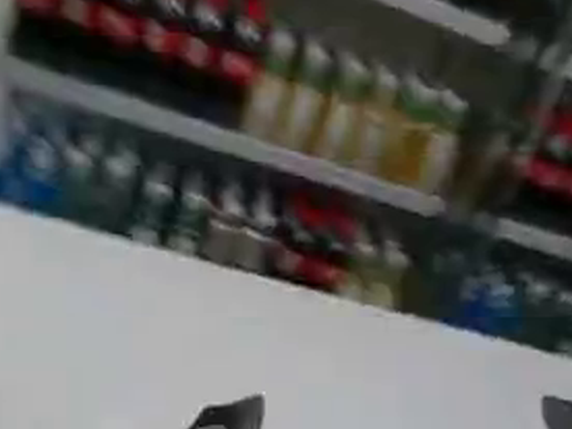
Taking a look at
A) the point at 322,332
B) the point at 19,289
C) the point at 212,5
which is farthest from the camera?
the point at 212,5

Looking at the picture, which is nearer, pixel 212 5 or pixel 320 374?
pixel 320 374

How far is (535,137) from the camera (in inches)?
47.51

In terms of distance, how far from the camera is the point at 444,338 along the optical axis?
61.1 cm

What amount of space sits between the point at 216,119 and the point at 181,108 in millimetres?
66

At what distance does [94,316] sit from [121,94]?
0.86 meters

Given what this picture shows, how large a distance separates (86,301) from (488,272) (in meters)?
1.24

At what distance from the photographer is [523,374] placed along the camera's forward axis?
23.45 inches

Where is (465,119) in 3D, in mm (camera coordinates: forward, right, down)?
(1393, 373, -197)

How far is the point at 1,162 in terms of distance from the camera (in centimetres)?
132.2

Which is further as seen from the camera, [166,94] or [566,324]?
[566,324]

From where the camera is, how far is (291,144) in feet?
4.43

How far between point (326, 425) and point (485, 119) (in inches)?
39.84

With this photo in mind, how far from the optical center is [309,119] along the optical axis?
1.34 meters

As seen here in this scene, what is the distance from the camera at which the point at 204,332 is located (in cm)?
49.6

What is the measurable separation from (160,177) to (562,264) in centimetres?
99.8

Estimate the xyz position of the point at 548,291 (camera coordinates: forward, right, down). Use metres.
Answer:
(1.524, 0.610, 0.178)

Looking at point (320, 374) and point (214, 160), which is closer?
point (320, 374)

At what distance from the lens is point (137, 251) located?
57.6 cm

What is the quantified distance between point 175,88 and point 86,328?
93.1 centimetres

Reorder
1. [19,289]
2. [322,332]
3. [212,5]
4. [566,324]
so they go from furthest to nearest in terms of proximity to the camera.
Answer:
[566,324] > [212,5] > [322,332] > [19,289]

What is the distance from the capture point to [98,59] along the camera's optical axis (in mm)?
1294

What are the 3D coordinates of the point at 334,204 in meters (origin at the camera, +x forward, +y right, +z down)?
(1.502, 0.111, -0.022)
